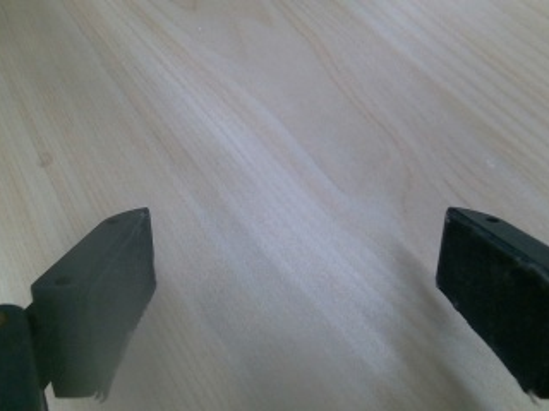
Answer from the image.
Seen from the camera, the surface at x=357, y=165 lies at a depth of 13.3 centimeters.
The image puts the surface at x=93, y=115 at a depth of 14.5 centimeters.
Measured from the camera, the farther of the surface at x=410, y=341 and the surface at x=534, y=144 is the surface at x=534, y=144.
The camera depth at the surface at x=136, y=369 is 10.7 centimeters.
The camera's distance to the surface at x=59, y=221 comes out to 12.7 centimeters.
In camera coordinates, the surface at x=36, y=74 has a depth of 15.6 centimeters.
